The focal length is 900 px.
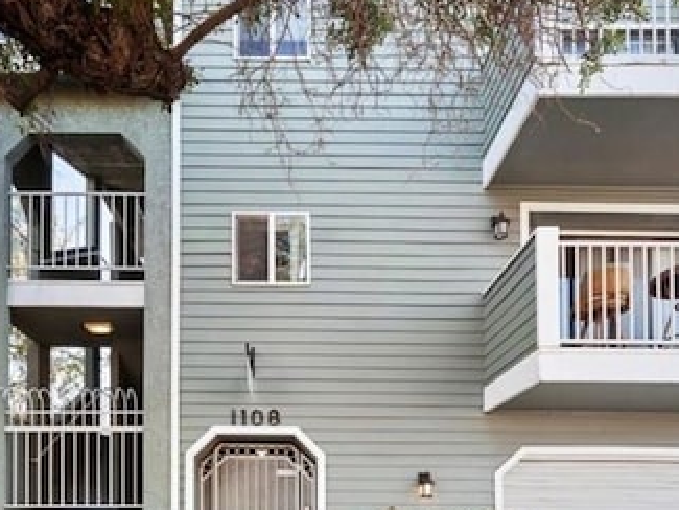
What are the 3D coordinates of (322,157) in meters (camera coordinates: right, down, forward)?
(-0.16, -0.95, 8.84)

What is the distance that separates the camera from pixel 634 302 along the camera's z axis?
302 inches

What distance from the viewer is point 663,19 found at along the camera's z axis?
7342mm

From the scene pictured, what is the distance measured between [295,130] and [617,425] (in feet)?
13.9

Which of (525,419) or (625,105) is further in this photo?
(525,419)

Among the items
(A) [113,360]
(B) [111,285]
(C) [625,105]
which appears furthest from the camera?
(A) [113,360]

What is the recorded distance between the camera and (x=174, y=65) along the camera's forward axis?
4942mm

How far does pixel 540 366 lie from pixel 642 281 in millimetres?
1516

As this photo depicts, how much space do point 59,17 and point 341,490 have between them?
18.3 ft

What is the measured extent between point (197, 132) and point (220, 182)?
54 cm

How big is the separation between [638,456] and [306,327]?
11.2 feet

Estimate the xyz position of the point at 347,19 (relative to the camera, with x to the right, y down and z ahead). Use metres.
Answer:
(0.05, -1.41, 5.41)

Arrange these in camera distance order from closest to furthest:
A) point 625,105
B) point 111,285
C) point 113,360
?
point 625,105, point 111,285, point 113,360

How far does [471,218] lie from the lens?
8837 mm

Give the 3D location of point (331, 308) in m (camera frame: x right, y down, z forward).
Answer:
(-0.08, 0.51, 8.68)

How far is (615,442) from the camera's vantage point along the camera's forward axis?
339 inches

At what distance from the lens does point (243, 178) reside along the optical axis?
28.9 ft

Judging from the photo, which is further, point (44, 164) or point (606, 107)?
point (44, 164)

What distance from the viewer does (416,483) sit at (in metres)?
8.48

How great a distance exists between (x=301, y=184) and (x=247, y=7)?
3599 mm

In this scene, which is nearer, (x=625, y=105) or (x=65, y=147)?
(x=625, y=105)

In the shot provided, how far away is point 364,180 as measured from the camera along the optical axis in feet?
29.0

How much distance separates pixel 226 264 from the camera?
8686 millimetres
